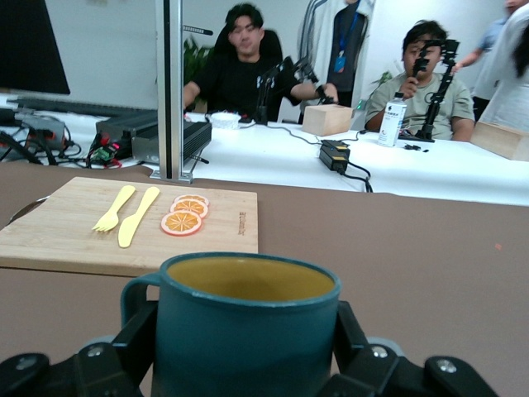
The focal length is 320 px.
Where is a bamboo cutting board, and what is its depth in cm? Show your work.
Location: (54, 237)
Edge pixels: (16, 220), (257, 238)
Size in the image = √((257 − 16)² + (238 − 220)²) = 242 px
Actual size ≈ 32.4 cm
Depth = focal length × actual size ÷ size in the image = 320 × 32.4 ÷ 242 = 42.8 cm
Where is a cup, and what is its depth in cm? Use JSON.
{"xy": [246, 320], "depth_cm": 10.6}
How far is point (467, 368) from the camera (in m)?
0.098
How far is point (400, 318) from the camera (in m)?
0.359
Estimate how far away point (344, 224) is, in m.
0.549
